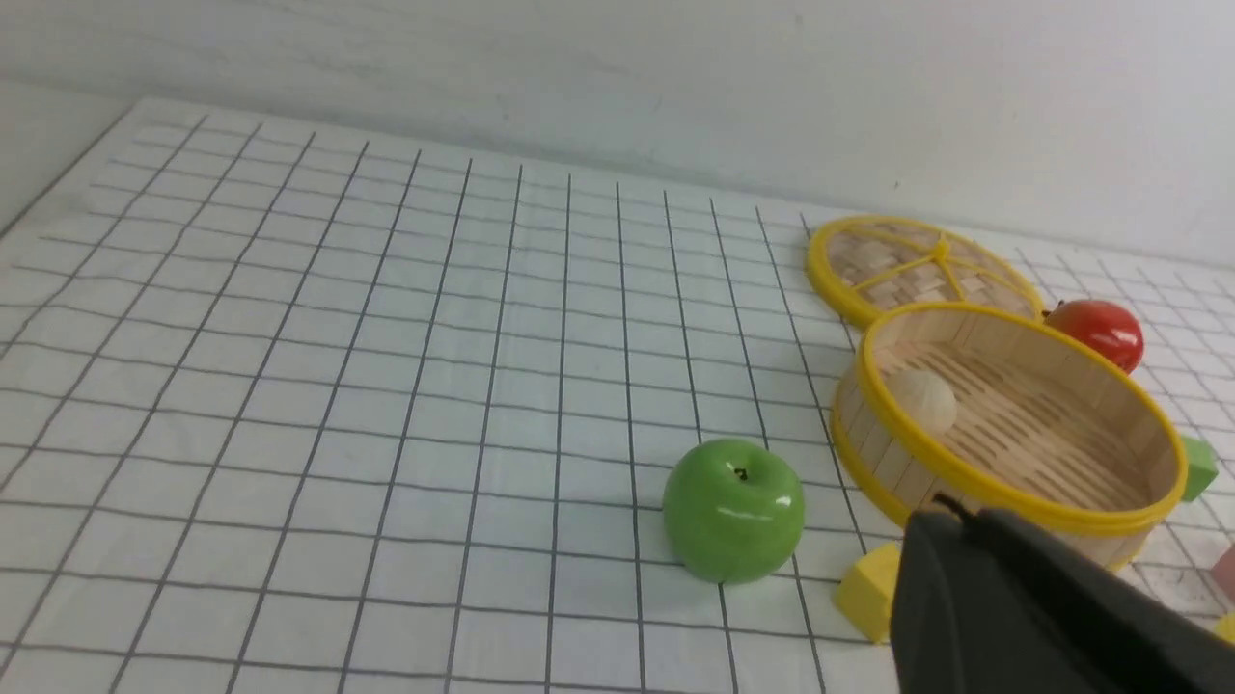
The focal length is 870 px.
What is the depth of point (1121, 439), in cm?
60.2
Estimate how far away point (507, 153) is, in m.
0.861
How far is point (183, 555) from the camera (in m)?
0.445
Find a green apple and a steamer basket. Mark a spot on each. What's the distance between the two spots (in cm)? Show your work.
Green apple: at (735, 509), depth ≈ 45.6 cm
Steamer basket: at (1061, 449), depth ≈ 60.2 cm
Offset in the image plane ≈ 24.3 cm
Depth offset = 60.2 - 45.6 = 14.6 cm
Straight-line distance = √(offset in the image plane² + depth offset²) = √(24.3² + 14.6²) = 28.3 cm
